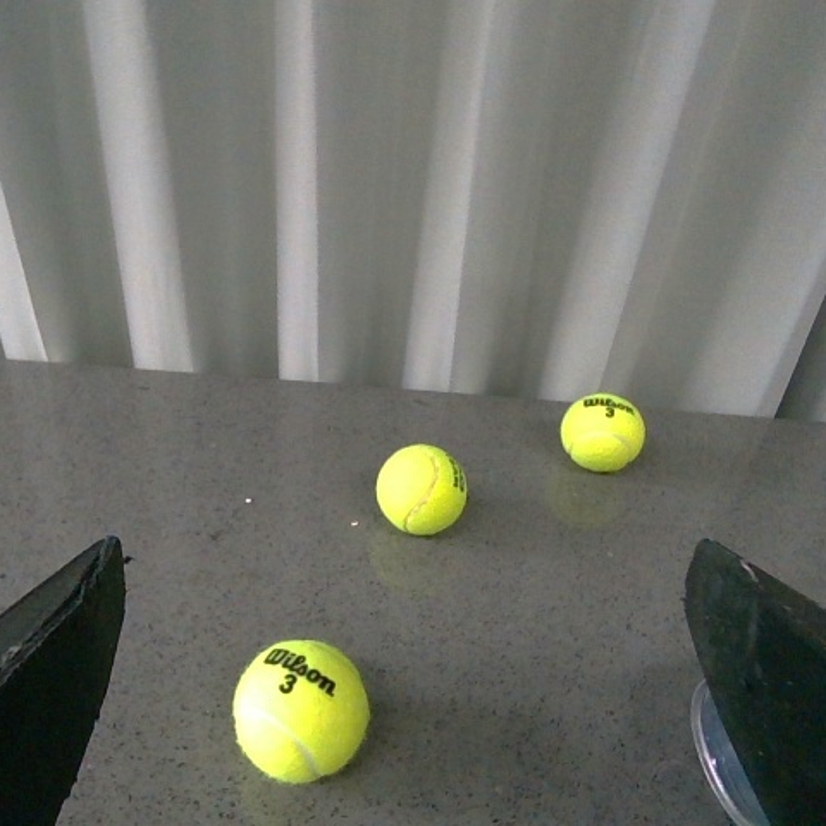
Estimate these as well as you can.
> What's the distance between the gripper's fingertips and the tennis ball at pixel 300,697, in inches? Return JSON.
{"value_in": 10}
